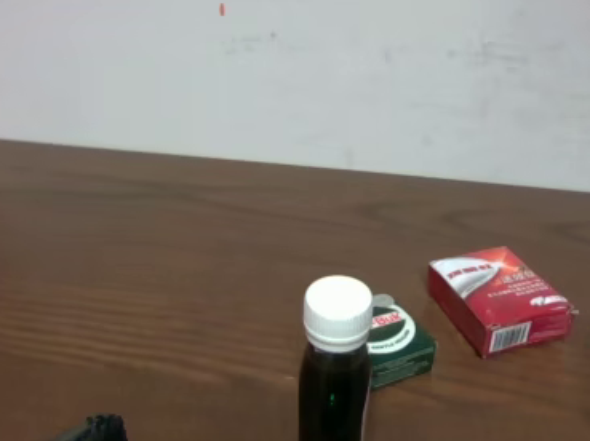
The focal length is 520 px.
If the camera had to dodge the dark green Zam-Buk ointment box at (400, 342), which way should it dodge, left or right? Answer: left
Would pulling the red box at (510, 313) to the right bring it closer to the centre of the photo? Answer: no
